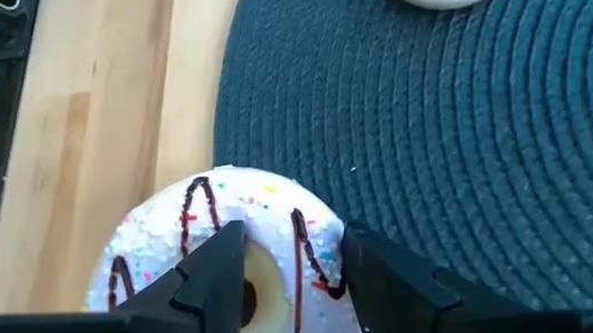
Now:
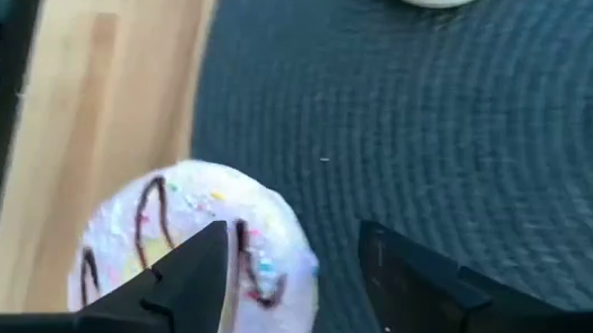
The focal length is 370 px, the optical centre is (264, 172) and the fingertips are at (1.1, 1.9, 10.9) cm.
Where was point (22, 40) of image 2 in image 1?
[5, 128]
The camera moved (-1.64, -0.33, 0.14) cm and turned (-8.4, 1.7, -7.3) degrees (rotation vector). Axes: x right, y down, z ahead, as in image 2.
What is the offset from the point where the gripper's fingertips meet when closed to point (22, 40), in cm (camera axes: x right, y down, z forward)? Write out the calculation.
Match in image 1: (5, 128)
Lens distortion: small
Corrected for the turn = (5, 128) rotated by (8.4, -1.7, 7.3) degrees = (-10, 34)
Parallax in x = -10 - 22 = -32 px
Pixels from centre = -10 - 264 = -274 px
Depth = (focal length * move right - pixels from centre * move ahead) / parallax = (370 * (-1.64) - (-274) * 0.14) / (-32) = (-606.8 - (-38.36)) / (-32) = -568.44 / (-32) = 17.8 cm
Right of the camera ≈ -11.8 cm
Down from the camera ≈ -6.5 cm
From the fingertips = (right, down, depth) - fingertips = (-11.8, -6.5, 17.8) - (1.1, 1.9, 10.9) = (-12.9, -8.4, 6.9) cm
Is that point where the fingertips would close? no
